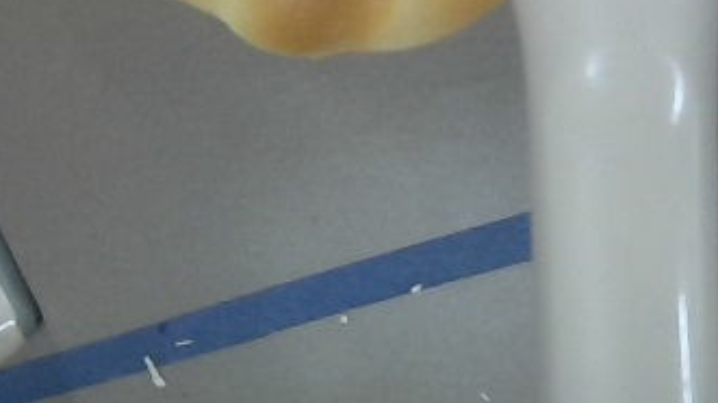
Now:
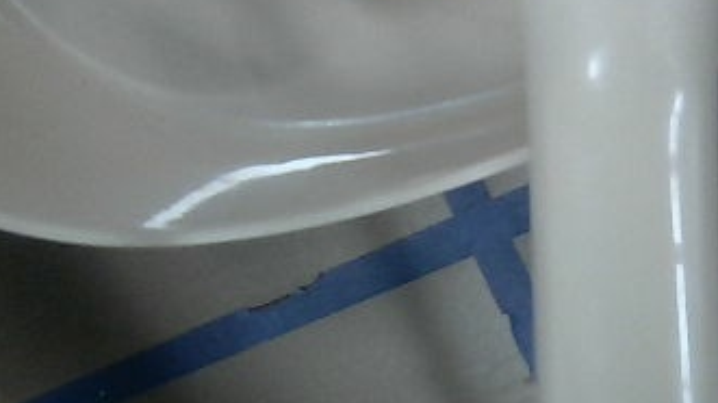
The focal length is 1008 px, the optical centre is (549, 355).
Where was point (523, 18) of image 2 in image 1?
moved
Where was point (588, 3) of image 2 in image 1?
moved
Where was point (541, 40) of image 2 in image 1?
moved
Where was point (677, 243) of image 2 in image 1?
moved
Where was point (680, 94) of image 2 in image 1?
moved
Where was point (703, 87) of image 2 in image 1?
moved
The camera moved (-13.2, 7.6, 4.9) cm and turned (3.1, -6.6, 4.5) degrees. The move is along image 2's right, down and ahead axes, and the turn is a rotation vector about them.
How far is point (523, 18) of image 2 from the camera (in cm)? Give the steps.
Match in image 1: it moved, so can't triangulate
Depth ≈ 11.8 cm
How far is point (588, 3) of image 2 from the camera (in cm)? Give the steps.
Match in image 1: it moved, so can't triangulate
Depth ≈ 11.1 cm
